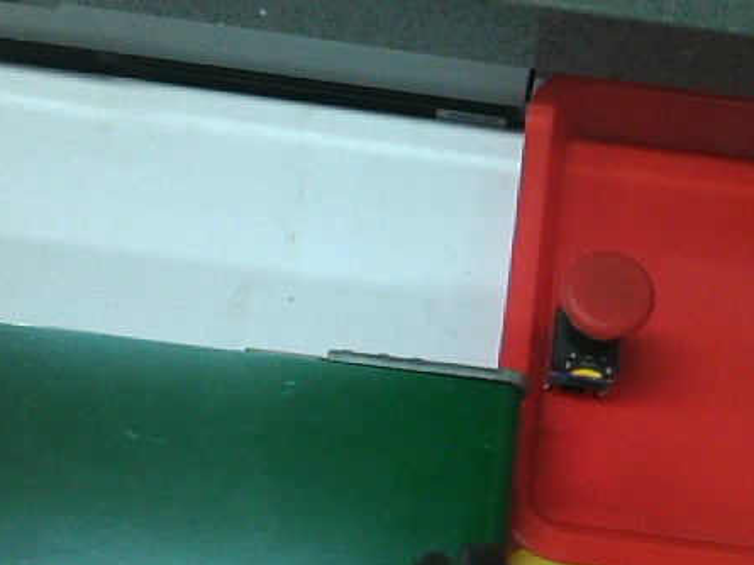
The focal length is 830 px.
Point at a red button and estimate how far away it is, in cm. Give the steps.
Position in the image: (605, 292)
Opposite edges: (561, 296), (653, 296)
Size in the image = 653 - 561 = 92 px
Physical size: about 3.6 cm
Depth = focal length * physical size / size in the image = 830 * 3.6 / 92 = 32.5 cm
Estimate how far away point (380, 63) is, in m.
0.431
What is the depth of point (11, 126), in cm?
44.1
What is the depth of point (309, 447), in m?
0.313
